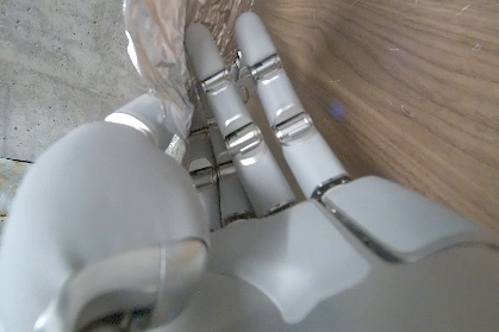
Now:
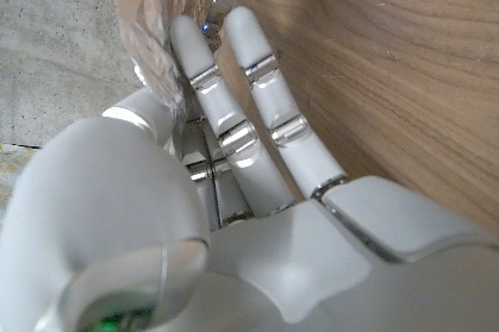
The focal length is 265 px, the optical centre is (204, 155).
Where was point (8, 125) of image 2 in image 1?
[0, 136]
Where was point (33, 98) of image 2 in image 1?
[27, 110]
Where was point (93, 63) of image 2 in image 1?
[89, 77]
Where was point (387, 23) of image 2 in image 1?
[401, 72]
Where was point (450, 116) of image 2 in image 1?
[481, 201]
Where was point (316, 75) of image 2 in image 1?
[318, 118]
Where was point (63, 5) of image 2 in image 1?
[61, 18]
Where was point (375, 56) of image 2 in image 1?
[387, 109]
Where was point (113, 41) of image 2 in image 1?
[111, 56]
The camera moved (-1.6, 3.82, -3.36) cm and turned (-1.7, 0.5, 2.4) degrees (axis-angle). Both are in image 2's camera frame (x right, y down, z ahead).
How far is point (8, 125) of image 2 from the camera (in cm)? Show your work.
In image 1: (0, 136)
Lens distortion: small
Without the rotation = (0, 136) rotated by (1.7, -0.5, -2.4) degrees = (-5, 137)
Disparity in x = -5 - 8 = -13 px
Pixels from centre = -5 - 204 = -209 px
Depth = (focal length * move right - pixels from centre * move ahead) / disparity = (265 * (-1.6) - (-209) * (-3.36)) / (-13) = (-424 - 702.24) / (-13) = -1126.24 / (-13) = 86.6 cm
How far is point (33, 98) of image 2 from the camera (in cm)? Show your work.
In image 1: (27, 110)
Lens distortion: small
Without the rotation = (27, 110) rotated by (1.7, -0.5, -2.4) degrees = (21, 109)
Disparity in x = 21 - 33 = -12 px
Pixels from centre = 21 - 204 = -183 px
Depth = (focal length * move right - pixels from centre * move ahead) / disparity = (265 * (-1.6) - (-183) * (-3.36)) / (-12) = (-424 - 614.88) / (-12) = -1038.88 / (-12) = 86.6 cm
